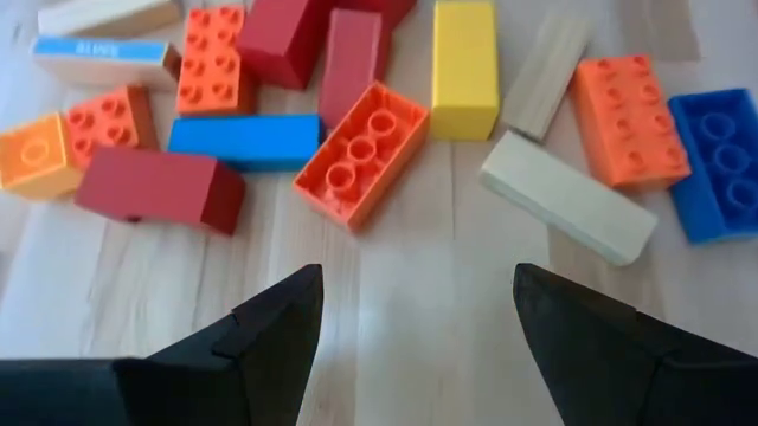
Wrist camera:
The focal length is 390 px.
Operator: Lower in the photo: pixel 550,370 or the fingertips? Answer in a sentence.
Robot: Pixel 550,370 is lower in the photo.
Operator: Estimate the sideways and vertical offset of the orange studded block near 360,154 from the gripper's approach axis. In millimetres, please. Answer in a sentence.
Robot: The in-plane displacement from the gripper axis to the orange studded block near 360,154 amounts to 21 millimetres left and 21 millimetres up.
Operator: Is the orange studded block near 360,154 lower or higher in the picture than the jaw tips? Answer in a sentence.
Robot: The orange studded block near 360,154 is higher in the picture.
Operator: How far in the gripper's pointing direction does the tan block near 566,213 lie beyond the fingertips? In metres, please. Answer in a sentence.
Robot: Only counting the approach direction, the tan block near 566,213 is forward of the fingertip plane by 0.059 metres.
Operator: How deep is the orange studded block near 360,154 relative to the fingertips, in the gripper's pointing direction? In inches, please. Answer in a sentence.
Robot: The forward offset of the orange studded block near 360,154 from the gripper's fingertips along the tool axis is 3.2 inches.
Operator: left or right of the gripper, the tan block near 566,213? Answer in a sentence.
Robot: Relative to the gripper, the tan block near 566,213 is on the right.
